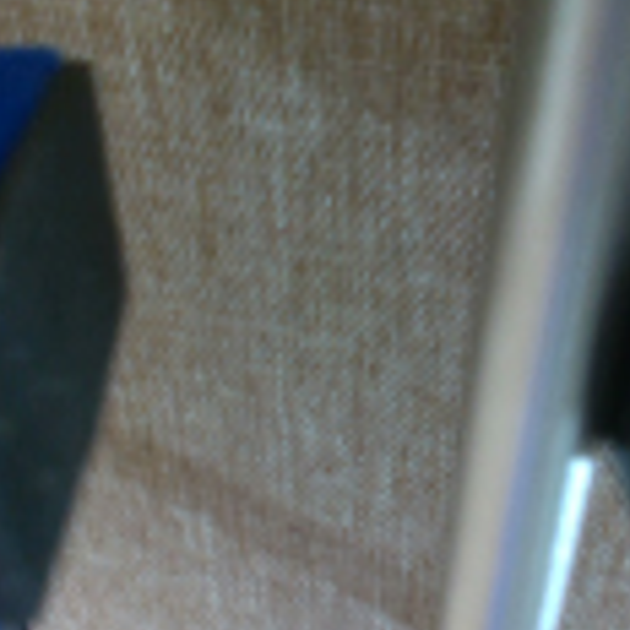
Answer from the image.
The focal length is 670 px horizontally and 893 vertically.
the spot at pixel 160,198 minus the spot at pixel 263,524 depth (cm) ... -2.3
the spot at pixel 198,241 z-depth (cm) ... 10.0
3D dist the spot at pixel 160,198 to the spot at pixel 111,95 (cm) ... 1.3
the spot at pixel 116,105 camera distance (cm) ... 9.5
